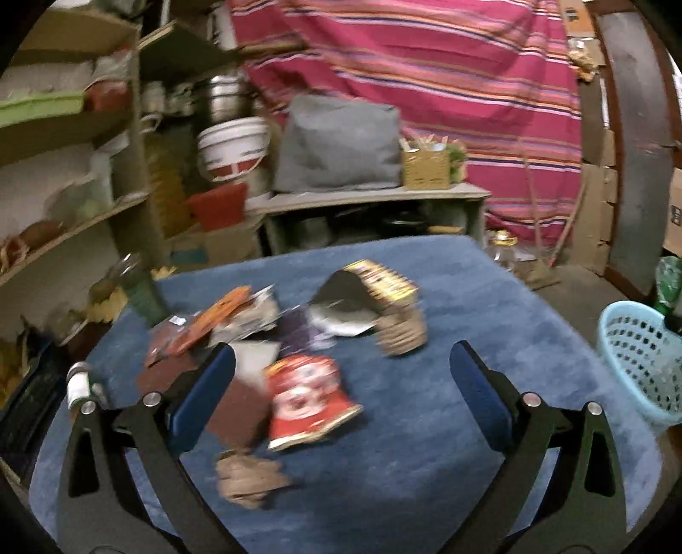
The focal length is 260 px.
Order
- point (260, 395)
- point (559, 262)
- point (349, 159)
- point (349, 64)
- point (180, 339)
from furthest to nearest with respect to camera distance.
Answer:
point (559, 262) → point (349, 64) → point (349, 159) → point (180, 339) → point (260, 395)

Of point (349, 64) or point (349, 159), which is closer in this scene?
point (349, 159)

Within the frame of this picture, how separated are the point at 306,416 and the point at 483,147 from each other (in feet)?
4.366

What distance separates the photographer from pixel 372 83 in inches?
36.30

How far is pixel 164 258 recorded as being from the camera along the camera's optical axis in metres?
0.722

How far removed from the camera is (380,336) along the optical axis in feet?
0.810

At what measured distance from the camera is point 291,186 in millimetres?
960

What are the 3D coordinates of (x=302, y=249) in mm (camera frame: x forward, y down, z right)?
(958, -82, -141)

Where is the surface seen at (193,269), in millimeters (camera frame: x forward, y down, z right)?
(759, -9, -477)

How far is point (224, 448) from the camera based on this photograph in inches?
6.88

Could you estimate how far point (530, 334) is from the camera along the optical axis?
0.791 feet

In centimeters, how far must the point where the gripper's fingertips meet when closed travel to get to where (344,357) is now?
15.0

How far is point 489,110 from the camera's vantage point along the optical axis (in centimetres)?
93.7

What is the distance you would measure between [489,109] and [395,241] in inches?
40.66

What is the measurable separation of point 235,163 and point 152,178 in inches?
12.71

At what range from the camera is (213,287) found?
0.424 metres

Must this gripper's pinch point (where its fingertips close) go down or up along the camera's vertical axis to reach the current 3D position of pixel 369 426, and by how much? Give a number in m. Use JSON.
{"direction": "down", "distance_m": 0.093}

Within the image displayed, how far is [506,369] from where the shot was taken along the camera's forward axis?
0.211 meters

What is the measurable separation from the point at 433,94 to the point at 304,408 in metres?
1.232

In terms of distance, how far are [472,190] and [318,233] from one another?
559 millimetres

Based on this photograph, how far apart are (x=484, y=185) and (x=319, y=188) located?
32.54 inches

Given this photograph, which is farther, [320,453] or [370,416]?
[370,416]

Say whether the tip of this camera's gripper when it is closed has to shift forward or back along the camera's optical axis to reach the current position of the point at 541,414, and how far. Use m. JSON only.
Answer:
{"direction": "back", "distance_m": 0.079}

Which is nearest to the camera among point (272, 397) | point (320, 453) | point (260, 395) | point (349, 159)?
point (320, 453)

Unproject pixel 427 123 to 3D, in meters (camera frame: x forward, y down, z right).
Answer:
(0.990, -0.657, 0.383)

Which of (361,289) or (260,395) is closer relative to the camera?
(260,395)

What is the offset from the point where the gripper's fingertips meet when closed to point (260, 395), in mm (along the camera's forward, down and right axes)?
(62, 67, -66)
